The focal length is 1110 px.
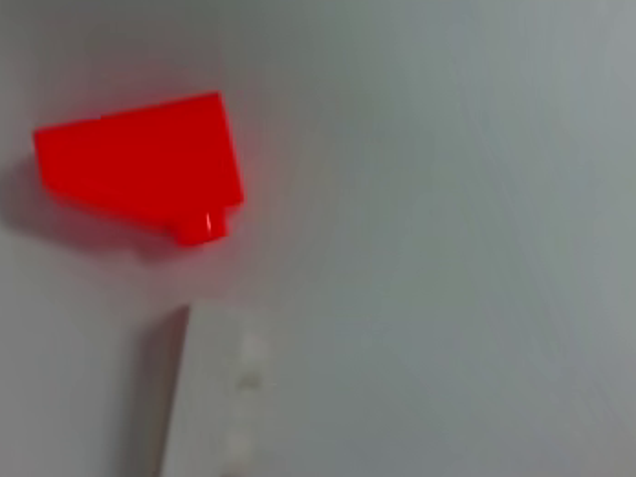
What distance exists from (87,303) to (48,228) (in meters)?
0.015

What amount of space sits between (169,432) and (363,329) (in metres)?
0.040

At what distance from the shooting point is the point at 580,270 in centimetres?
20.2

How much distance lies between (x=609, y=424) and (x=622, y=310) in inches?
0.78

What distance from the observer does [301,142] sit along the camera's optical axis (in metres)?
0.197

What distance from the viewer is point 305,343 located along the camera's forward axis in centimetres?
19.4

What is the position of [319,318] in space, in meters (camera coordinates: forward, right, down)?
(0.195, 0.000, 0.014)

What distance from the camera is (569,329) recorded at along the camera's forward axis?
0.659 ft

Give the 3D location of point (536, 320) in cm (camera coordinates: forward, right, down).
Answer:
(20.0, 3.8, 1.4)

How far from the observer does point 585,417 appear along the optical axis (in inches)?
7.87

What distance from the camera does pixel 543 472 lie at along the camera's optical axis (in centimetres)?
19.8

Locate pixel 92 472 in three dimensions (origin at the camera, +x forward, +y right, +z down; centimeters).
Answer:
(18.7, -3.8, 3.9)

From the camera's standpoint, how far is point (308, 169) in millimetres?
197

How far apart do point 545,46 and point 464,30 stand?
0.048 feet

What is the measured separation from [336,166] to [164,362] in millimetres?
46

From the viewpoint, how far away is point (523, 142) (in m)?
0.203

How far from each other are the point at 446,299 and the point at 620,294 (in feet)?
0.100

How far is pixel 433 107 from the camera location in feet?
0.659
